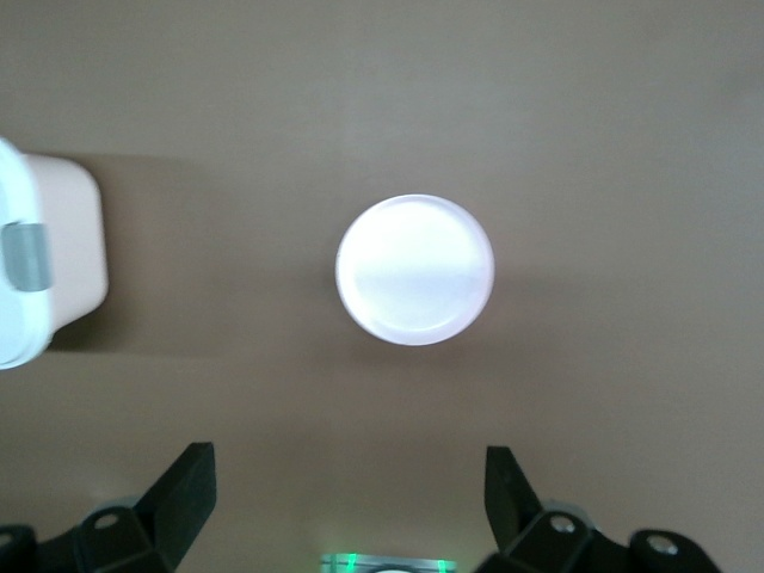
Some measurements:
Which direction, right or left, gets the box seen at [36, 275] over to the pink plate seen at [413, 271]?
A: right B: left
A
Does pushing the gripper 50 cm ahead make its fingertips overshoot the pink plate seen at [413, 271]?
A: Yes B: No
A
